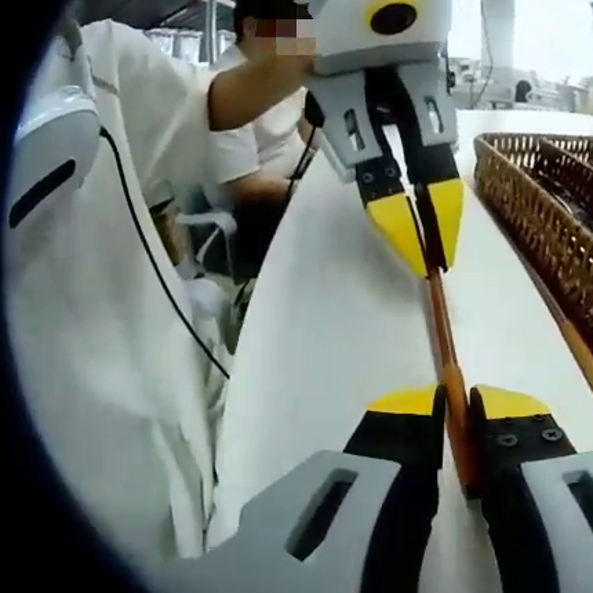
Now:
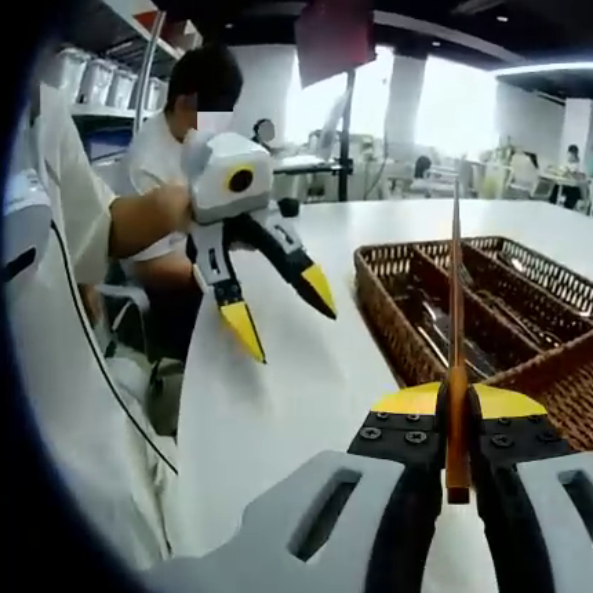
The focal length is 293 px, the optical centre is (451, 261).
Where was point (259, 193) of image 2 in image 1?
moved
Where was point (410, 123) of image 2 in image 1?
[506, 47]
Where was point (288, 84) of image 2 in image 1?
hidden
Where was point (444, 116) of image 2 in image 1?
[542, 40]
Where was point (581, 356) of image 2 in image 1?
out of view
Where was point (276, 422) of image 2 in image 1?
[371, 326]
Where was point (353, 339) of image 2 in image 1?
[476, 230]
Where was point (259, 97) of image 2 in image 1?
hidden
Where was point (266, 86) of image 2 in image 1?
hidden
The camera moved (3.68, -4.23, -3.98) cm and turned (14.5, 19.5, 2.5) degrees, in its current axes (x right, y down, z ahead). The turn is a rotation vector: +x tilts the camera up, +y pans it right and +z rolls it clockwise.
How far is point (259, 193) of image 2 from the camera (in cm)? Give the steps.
In image 1: it moved, so can't triangulate
Depth: about 21.1 cm
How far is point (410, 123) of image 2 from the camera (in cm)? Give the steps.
In image 1: (506, 47)
Lens distortion: too large to triangulate
Depth: about 394.6 cm
